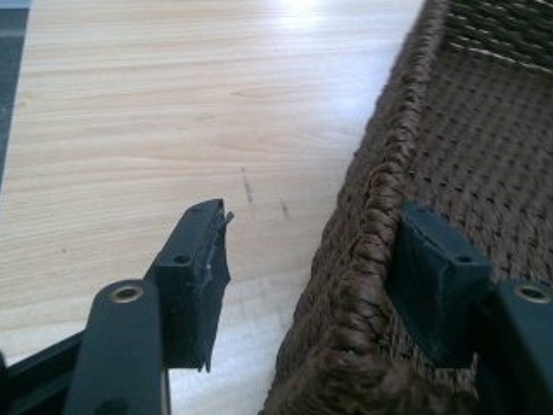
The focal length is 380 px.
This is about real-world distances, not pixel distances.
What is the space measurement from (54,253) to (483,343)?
21.1 cm

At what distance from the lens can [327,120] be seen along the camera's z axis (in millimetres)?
299

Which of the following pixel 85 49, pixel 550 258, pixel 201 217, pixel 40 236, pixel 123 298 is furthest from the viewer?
pixel 85 49

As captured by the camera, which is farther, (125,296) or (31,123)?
(31,123)

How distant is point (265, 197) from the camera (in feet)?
0.81

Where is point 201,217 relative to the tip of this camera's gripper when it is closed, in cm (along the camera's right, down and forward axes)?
(-2.4, -0.5, -2.3)

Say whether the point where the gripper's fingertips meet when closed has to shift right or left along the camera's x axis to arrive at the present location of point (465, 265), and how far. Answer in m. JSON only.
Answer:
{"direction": "right", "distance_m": 0.031}

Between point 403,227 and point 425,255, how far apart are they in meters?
0.01

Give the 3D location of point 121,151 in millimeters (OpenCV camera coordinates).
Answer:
(-107, -39, 255)

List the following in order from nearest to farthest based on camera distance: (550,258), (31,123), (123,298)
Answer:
(123,298), (550,258), (31,123)

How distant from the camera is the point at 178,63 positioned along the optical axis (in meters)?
0.32

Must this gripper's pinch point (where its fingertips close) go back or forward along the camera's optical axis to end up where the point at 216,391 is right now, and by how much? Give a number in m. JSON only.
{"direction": "forward", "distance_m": 0.062}

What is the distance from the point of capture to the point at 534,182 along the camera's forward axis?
0.27 metres

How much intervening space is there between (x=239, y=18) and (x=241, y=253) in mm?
266

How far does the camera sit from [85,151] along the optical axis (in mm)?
251

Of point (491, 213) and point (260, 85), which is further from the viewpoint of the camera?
point (260, 85)

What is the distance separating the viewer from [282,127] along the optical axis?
0.945 ft

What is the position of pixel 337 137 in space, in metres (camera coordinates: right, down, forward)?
(0.047, -0.054, 0.289)

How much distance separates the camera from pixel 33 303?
7.38 inches

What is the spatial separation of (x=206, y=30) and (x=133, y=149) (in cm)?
16.5

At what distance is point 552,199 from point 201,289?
11.13 inches

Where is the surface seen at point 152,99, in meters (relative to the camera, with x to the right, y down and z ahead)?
(-0.096, -0.084, 0.289)

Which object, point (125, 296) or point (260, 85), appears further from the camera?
point (260, 85)

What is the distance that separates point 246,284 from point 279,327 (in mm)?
30

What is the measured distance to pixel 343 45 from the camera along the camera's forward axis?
0.37 metres

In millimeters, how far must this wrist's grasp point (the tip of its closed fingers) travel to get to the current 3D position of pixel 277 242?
114

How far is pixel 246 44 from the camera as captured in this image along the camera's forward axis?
0.35 meters
